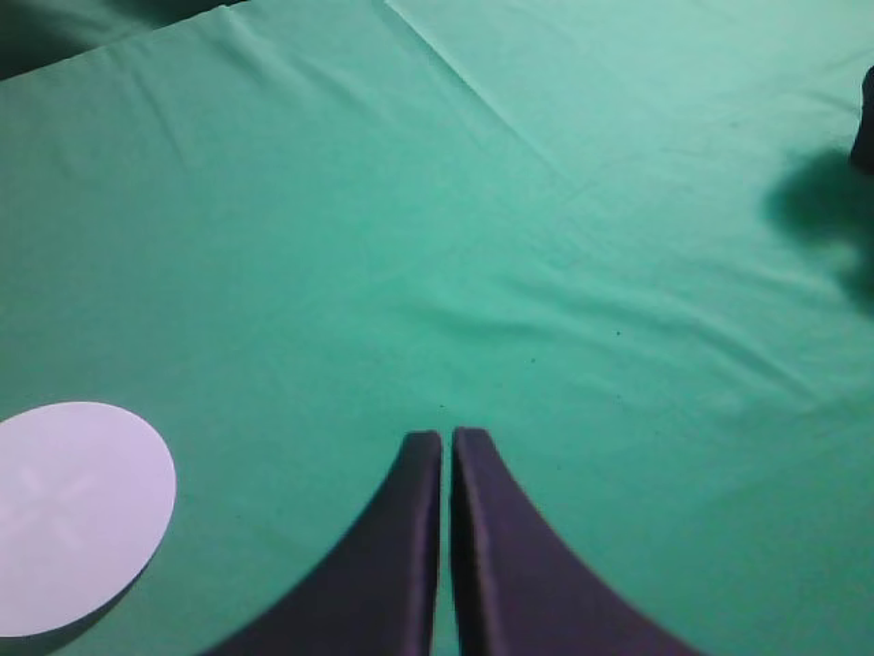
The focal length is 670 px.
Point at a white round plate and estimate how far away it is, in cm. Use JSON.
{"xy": [86, 470], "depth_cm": 35.2}
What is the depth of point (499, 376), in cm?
38.1
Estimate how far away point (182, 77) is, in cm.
56.8
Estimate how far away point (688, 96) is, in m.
0.52
